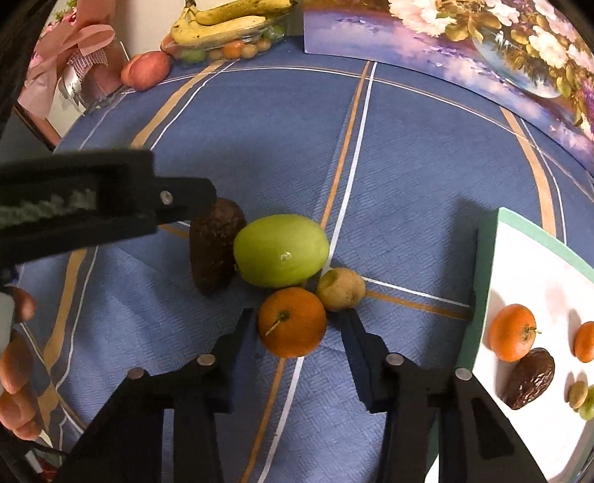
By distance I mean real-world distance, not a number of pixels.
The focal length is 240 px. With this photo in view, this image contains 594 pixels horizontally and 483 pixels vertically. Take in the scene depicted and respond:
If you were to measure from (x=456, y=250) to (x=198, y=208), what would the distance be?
158 mm

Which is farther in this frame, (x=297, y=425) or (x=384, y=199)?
(x=384, y=199)

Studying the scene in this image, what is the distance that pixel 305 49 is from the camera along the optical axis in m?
0.258

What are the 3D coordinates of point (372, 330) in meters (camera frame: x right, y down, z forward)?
(0.043, 0.050, 0.124)

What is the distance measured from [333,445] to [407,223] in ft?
0.482

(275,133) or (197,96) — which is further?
(197,96)

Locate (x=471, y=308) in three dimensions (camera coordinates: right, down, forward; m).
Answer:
(0.111, 0.041, 0.117)

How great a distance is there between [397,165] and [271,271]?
12.6 cm

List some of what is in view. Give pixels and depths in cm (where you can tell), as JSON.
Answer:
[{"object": "pink wrapped bouquet", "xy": [73, 64]}, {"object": "blue checked tablecloth", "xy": [415, 161], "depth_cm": 16.5}, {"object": "large green fruit", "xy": [282, 250], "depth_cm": 11.5}, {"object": "small yellowish-brown fruit", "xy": [341, 288], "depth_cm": 11.8}, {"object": "orange", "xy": [291, 322], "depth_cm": 10.5}, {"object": "dark brown avocado", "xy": [217, 251], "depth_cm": 12.8}]

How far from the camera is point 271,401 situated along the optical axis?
0.113 m

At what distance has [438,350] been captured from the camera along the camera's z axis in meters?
0.114

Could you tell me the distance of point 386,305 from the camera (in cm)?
12.9

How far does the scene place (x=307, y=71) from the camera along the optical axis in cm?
23.3

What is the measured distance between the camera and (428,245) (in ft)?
0.458

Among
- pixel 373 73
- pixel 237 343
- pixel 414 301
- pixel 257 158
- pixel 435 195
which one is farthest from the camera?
pixel 373 73

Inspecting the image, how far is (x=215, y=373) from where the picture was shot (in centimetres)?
6.9

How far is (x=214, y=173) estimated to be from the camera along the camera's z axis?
0.586 feet

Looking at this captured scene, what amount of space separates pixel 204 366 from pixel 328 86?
0.261m
